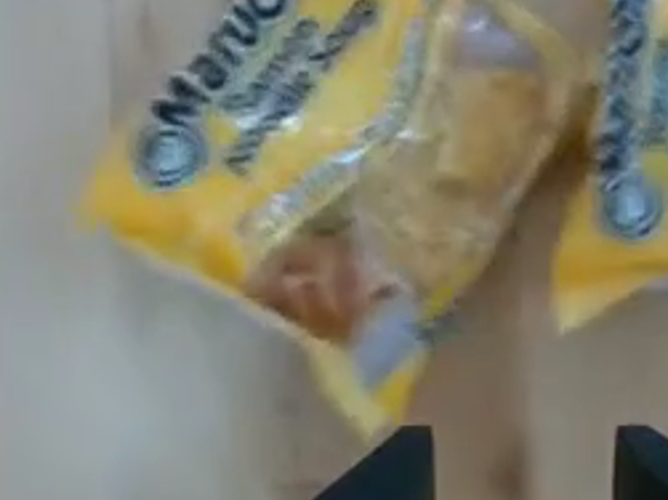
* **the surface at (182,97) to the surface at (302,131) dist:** 0.036 m.
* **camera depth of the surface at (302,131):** 0.257 m.
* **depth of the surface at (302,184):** 0.253 m.
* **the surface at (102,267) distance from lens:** 0.284 m.
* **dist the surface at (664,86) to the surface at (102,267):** 0.183 m.
